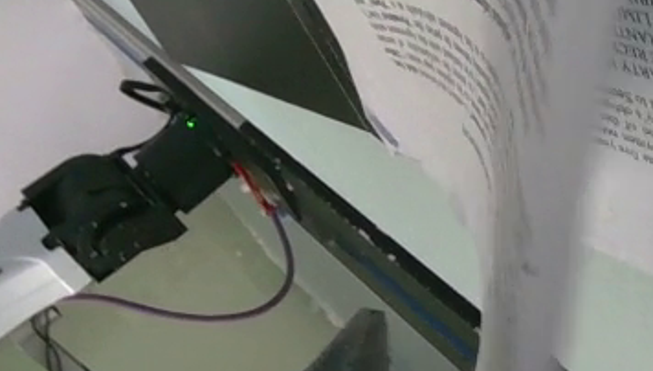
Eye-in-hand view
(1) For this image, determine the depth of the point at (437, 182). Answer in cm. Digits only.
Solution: 29.6
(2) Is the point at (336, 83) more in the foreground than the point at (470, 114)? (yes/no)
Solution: No
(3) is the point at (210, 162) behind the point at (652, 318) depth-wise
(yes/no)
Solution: Yes
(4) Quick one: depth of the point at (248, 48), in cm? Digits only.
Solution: 37.3
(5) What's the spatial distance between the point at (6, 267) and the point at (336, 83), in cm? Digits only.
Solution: 37.1
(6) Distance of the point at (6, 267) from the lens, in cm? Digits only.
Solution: 58.8
